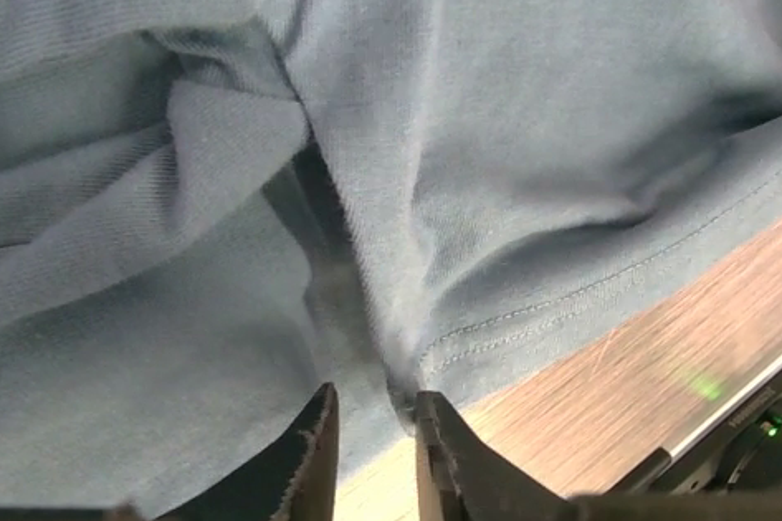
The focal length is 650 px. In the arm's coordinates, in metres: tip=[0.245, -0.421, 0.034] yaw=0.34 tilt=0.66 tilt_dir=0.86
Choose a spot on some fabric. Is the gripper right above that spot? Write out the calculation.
Fabric: pixel (207, 166)
Spot straight below the gripper: (351, 366)
Gap right in the image ≈ -0.033 m
Gap up in the image ≈ 0.062 m
Image right, in the arm's axes = (cos(yaw), sin(yaw)) = (cos(0.34), sin(0.34)) = (0.943, 0.333)
Image up, in the arm's axes = (-sin(yaw), cos(yaw)) = (-0.333, 0.943)
Move = gap right · image right + gap up · image up = -0.033 · (0.943, 0.333) + 0.062 · (-0.333, 0.943) = (-0.052, 0.047) m
Target = tip + move = (0.245, -0.421) + (-0.052, 0.047) = (0.193, -0.374) m
Distance to move = √((-0.052)² + 0.047²) = 0.070 m
Lined up (within 0.02 m)? 0.070 ≥ 0.02, so no
